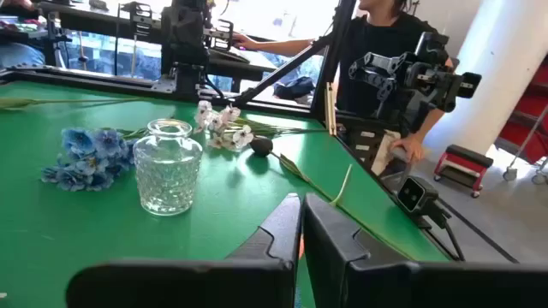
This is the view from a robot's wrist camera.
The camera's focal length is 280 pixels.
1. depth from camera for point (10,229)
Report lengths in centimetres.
26.4 centimetres.
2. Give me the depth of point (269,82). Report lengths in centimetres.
73.2 centimetres.
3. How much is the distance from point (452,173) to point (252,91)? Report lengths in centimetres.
274.1 centimetres.
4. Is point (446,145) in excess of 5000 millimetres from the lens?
No.
